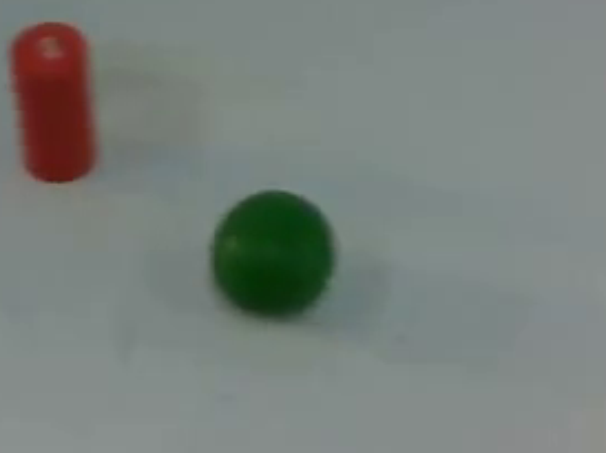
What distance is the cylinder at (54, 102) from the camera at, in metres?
0.490 metres
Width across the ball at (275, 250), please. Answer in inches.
1.7 inches
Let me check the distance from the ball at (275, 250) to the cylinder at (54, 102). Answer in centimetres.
9.9 centimetres
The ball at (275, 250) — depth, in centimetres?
45.7 centimetres
